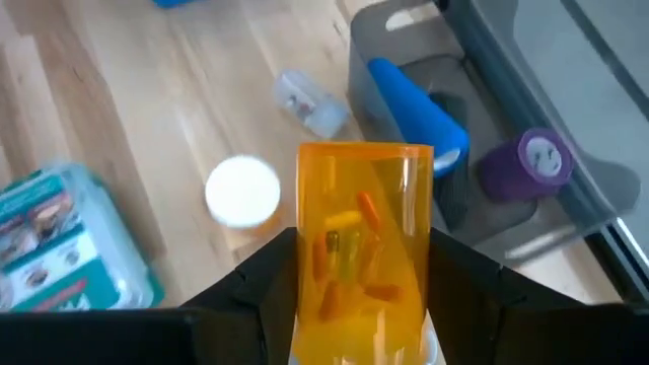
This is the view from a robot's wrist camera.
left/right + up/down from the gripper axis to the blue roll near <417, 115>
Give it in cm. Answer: right: 4.8 centimetres; up: 2.1 centimetres
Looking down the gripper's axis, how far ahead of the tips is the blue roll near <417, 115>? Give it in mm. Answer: 132 millimetres
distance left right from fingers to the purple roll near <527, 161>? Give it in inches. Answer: right: 5.2 inches
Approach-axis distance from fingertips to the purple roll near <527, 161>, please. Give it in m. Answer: 0.131 metres
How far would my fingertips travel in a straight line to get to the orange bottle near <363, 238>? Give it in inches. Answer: 1.1 inches
